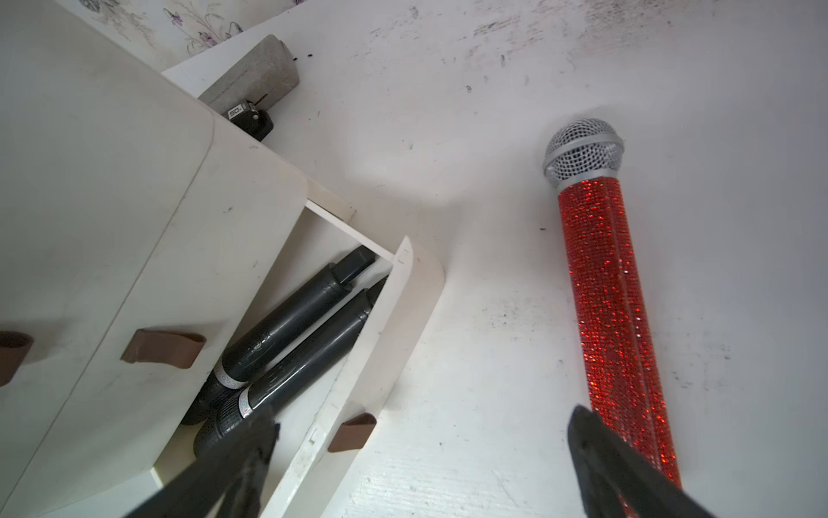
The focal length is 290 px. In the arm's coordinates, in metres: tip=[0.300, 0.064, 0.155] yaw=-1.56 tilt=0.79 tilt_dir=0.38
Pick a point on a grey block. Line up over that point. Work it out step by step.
Grey block: pixel (255, 77)
Going straight down, the gripper lands at: (483, 374)
Gap right in the picture ≈ -0.260 m
Gap up in the picture ≈ 0.322 m
Picture right, in the arm's axes = (cos(yaw), sin(yaw)) = (cos(-1.56), sin(-1.56)) = (0.011, -1.000)
Picture up, in the arm's axes = (-sin(yaw), cos(yaw)) = (1.000, 0.011)
Move = gap right × picture right + gap up × picture up = -0.260 × (0.011, -1.000) + 0.322 × (1.000, 0.011) = (0.319, 0.264) m
New position = tip + move = (0.300, 0.064) + (0.319, 0.264) = (0.619, 0.328) m
Length of the move = √(0.319² + 0.264²) = 0.414 m
Lined up already (within 0.02 m)? 0.414 ≥ 0.02, so no
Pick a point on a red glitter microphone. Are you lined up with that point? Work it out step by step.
Red glitter microphone: pixel (613, 314)
Going straight down, the gripper lands at: (483, 374)
Gap right in the picture ≈ 0.086 m
Gap up in the picture ≈ 0.039 m
Picture right, in the arm's axes = (cos(yaw), sin(yaw)) = (cos(-1.56), sin(-1.56)) = (0.011, -1.000)
Picture up, in the arm's axes = (-sin(yaw), cos(yaw)) = (1.000, 0.011)
Move = gap right × picture right + gap up × picture up = 0.086 × (0.011, -1.000) + 0.039 × (1.000, 0.011) = (0.040, -0.086) m
New position = tip + move = (0.300, 0.064) + (0.040, -0.086) = (0.340, -0.022) m
Length of the move = √(0.040² + (-0.086)²) = 0.095 m
Lined up (within 0.02 m)? 0.095 ≥ 0.02, so no
